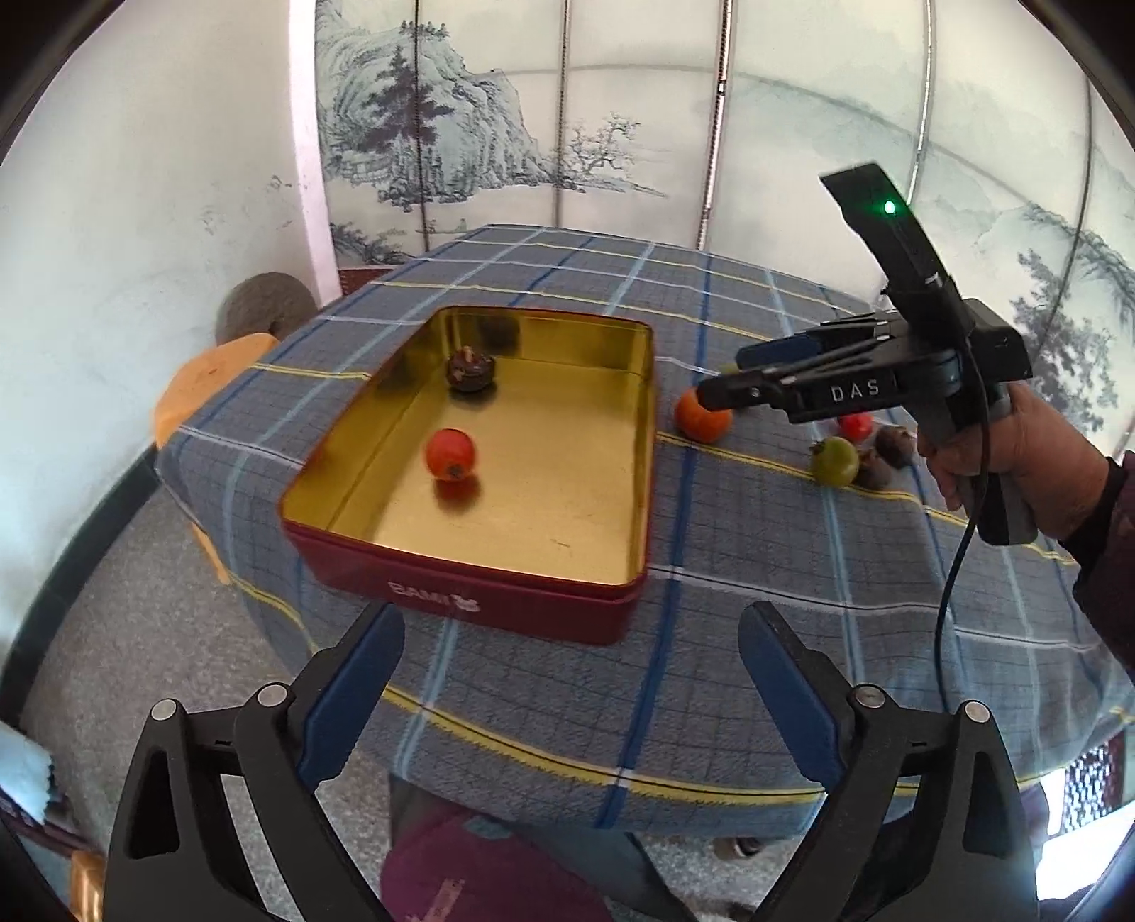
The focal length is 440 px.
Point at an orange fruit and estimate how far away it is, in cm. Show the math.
Position in the image: (699, 423)
Opposite edges: (675, 404), (725, 435)
Span in the image = sqrt((725 - 675)**2 + (435 - 404)**2) = 59 px
Actual span ~ 4.0 cm
Depth = focal length * actual span / span in the image = 440 * 4.0 / 59 = 29.8 cm
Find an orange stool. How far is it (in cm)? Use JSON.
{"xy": [206, 384], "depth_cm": 62.8}
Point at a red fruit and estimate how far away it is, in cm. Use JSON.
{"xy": [449, 454], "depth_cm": 24.1}
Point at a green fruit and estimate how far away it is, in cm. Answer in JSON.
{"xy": [835, 462], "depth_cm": 25.1}
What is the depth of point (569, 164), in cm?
101.0
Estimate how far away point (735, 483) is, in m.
0.27
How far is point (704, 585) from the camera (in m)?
0.21
